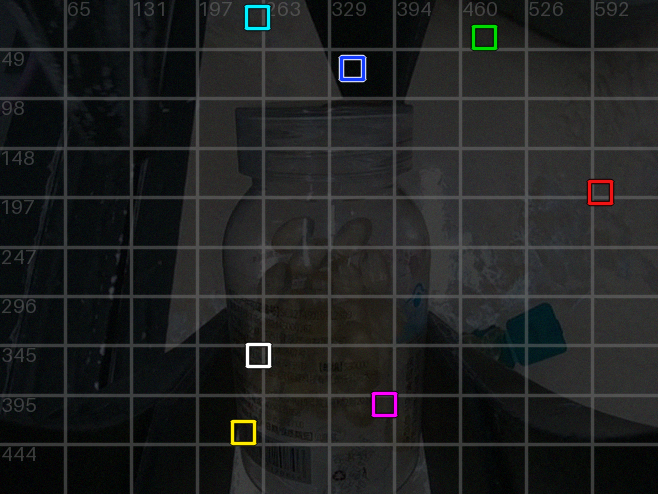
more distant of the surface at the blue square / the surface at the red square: The surface at the red square.
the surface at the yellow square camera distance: 11.9 centimetres.
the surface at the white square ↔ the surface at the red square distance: 32.1 centimetres.
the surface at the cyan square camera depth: 42.7 centimetres.
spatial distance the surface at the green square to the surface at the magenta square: 37.5 centimetres.
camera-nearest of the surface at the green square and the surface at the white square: The surface at the white square.
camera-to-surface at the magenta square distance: 10.9 centimetres.
